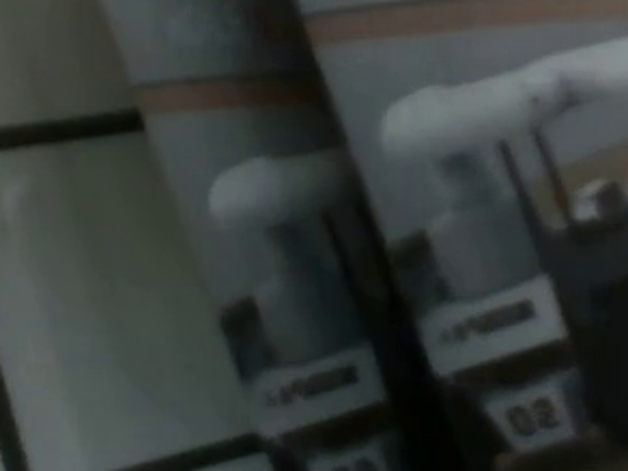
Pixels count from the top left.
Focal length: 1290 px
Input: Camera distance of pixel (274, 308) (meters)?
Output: 0.160 meters
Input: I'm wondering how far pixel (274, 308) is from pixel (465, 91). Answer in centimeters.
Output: 3.6 centimeters
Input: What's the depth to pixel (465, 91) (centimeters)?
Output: 16.1 centimeters
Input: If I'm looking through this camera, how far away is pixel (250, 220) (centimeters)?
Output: 16.1 centimeters
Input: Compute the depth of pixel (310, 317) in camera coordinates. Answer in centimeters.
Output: 16.0 centimeters
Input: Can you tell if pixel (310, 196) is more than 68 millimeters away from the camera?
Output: yes
